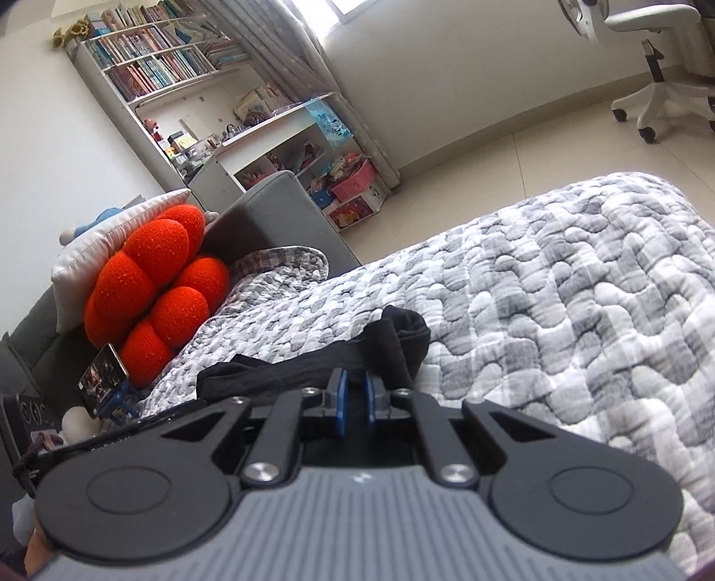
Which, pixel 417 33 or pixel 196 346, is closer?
pixel 196 346

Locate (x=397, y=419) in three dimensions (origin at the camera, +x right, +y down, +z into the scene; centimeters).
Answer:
(1.1, 3.5, 8.9)

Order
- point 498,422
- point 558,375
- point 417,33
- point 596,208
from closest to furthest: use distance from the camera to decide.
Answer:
point 498,422
point 558,375
point 596,208
point 417,33

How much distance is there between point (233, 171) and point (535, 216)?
1198 millimetres

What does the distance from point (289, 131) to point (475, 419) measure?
160.1cm

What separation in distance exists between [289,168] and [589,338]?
72.50 inches

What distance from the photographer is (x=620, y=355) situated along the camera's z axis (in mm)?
98

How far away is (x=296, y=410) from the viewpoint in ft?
0.278

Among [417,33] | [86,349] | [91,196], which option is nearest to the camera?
[86,349]

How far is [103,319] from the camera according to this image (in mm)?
496

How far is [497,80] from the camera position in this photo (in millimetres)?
1419

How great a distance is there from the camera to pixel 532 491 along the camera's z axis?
46 millimetres

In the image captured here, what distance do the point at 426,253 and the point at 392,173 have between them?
1.802 m

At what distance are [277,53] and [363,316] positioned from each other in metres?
2.013

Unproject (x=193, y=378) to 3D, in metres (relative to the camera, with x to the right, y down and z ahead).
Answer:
(-0.196, 0.097, 0.353)

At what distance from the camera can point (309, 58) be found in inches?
61.15

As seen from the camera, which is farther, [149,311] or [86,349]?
[86,349]

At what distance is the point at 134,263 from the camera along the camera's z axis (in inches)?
19.87

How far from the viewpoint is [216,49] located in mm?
1430

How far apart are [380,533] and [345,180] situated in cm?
189.6

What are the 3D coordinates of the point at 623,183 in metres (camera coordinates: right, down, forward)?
(0.181, -0.077, 0.163)

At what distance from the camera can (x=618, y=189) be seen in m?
0.158

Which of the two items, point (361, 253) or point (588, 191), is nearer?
point (588, 191)
